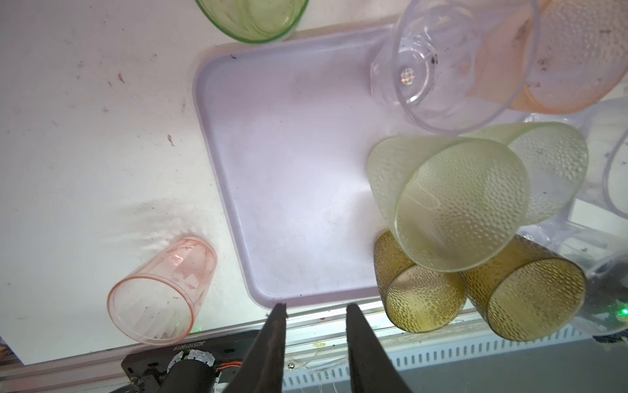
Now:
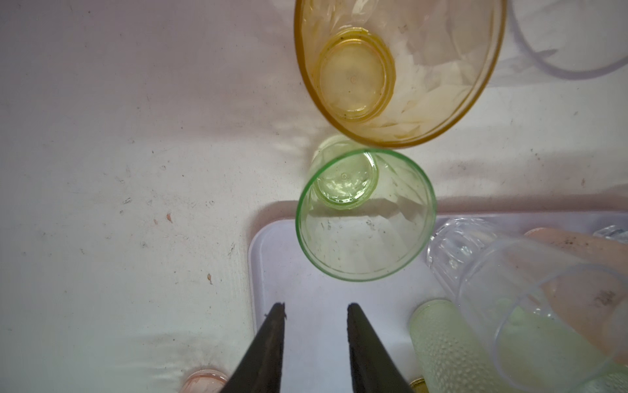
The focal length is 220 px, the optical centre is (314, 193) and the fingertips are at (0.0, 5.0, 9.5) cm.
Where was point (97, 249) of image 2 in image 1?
[66, 120]
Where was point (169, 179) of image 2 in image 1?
[111, 35]
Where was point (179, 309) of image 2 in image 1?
[150, 176]
